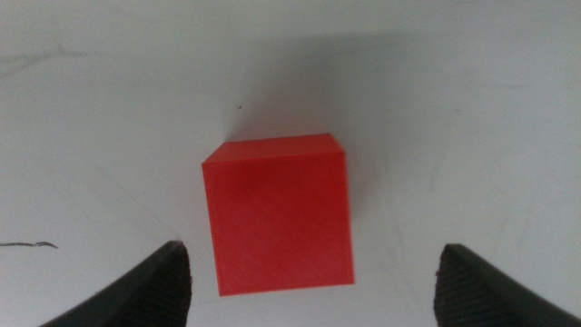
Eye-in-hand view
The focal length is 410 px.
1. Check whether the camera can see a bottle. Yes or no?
no
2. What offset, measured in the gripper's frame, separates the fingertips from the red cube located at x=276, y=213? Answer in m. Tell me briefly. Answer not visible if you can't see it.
The move is 0.011 meters to the left, 0.007 meters up and 0.025 meters forward.
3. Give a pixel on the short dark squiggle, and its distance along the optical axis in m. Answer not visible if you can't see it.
x=22, y=244, 0.187 meters
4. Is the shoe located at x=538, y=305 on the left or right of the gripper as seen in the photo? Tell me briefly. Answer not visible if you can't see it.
not visible
